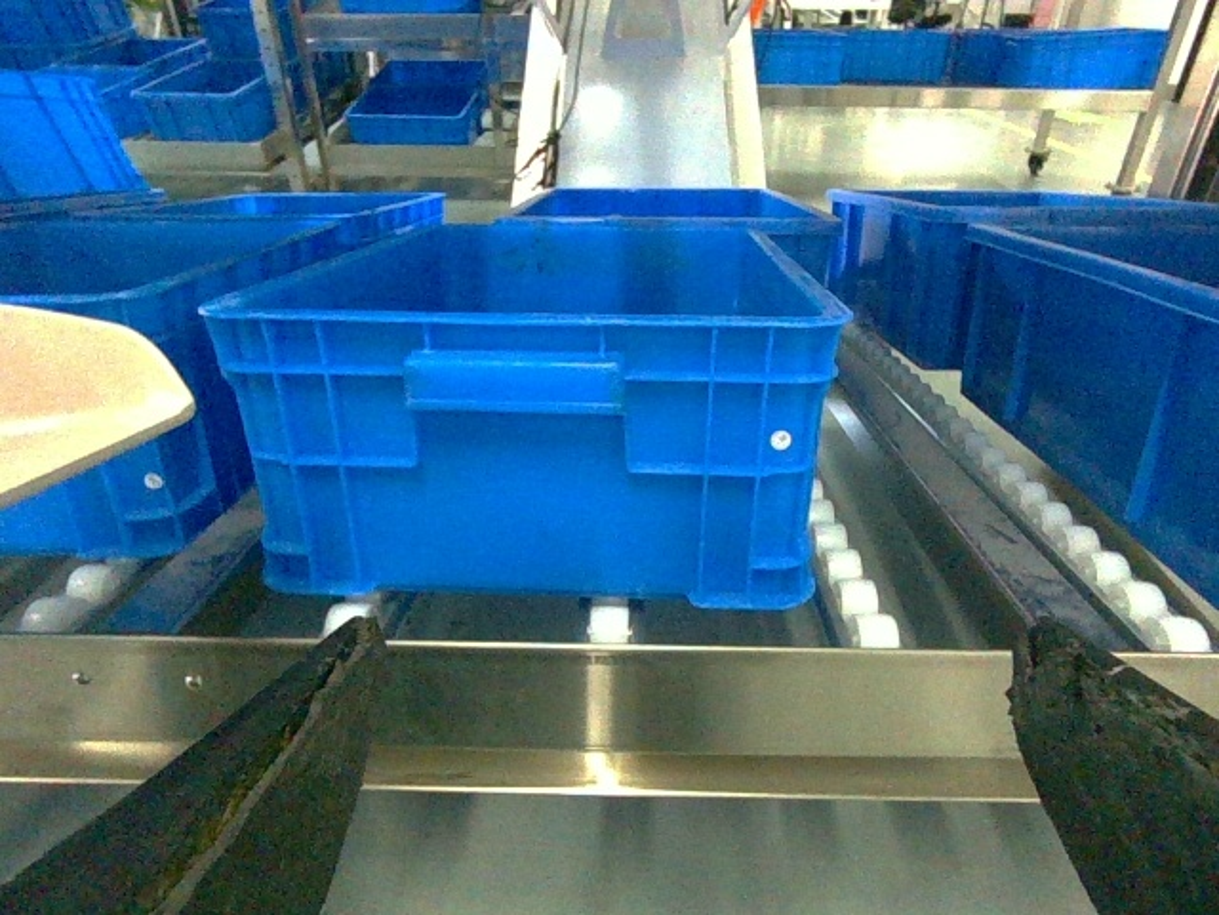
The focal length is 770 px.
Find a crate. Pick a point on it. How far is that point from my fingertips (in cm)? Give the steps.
Where the fingertips would meet: pixel (690, 648), depth ≈ 10.1 cm
Crate: pixel (547, 408), depth ≈ 35.8 cm
Forward = object depth - fingertip depth = 35.8 - 10.1 = 25.7 cm
Right of the fingertips ≈ -4.4 cm
Down from the fingertips ≈ -5.4 cm
Straight-line distance = √(forward² + right² + down²) = √(25.7² + (-4.4)² + (-5.4)²) = 26.6 cm
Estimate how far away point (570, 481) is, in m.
0.398
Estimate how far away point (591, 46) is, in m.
1.339
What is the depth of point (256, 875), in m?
0.072
